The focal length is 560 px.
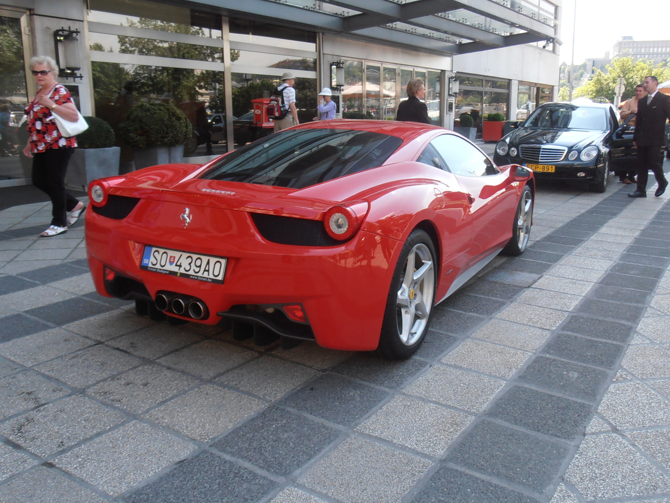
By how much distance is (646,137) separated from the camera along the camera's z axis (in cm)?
851

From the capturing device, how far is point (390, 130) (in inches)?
146

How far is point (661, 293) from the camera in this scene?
165 inches

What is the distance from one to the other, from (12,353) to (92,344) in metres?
0.38

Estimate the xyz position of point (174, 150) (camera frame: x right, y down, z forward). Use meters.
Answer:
(-2.77, -1.76, 9.80)

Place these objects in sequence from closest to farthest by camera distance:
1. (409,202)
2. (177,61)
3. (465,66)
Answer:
(409,202)
(177,61)
(465,66)

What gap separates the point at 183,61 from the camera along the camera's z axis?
11.8 metres

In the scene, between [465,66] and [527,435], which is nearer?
[527,435]

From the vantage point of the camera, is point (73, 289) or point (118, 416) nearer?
point (118, 416)

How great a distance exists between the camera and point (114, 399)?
2.63 meters

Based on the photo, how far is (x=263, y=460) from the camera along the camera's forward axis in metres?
2.18

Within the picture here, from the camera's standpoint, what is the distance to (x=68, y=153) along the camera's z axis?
5.81 meters

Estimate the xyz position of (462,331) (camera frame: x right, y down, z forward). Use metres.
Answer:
(0.79, 0.50, 3.48)

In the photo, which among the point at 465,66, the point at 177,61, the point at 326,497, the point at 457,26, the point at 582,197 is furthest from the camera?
the point at 465,66

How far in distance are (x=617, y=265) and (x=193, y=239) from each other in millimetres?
3978

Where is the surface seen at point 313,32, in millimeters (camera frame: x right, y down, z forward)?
(-559, -5870, 14884)

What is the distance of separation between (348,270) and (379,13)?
12233 millimetres

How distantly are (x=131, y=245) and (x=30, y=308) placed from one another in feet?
4.68

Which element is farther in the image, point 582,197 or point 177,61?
point 177,61

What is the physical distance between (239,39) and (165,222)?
11317 mm

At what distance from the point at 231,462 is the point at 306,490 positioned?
1.09 ft

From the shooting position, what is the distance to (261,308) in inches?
104

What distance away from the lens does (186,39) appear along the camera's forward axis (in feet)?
38.7
